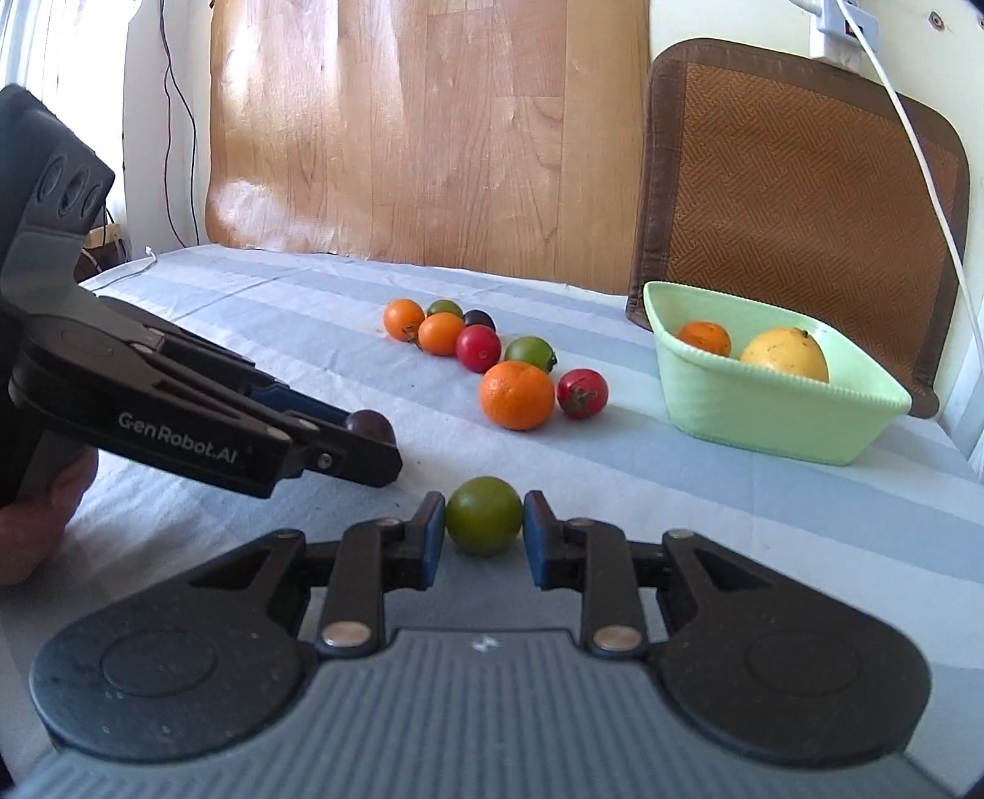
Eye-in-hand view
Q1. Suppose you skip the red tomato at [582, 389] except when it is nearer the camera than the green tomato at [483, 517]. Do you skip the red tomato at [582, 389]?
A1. yes

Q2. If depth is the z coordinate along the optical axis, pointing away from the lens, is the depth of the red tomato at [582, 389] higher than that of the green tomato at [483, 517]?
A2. yes

